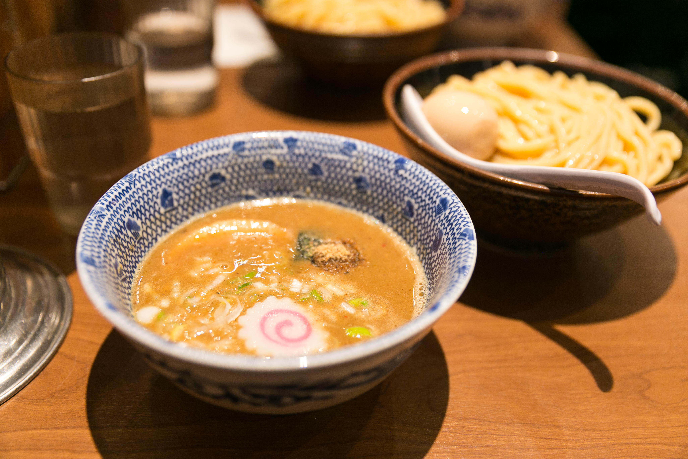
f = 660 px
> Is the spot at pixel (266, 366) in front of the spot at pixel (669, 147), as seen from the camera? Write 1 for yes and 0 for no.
1
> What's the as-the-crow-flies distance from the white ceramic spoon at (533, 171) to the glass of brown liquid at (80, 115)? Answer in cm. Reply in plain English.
My estimate is 21.2 cm.
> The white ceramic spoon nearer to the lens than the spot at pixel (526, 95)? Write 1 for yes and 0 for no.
1
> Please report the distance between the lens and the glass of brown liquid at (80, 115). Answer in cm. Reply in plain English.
Roughly 31.3 cm from the viewpoint.
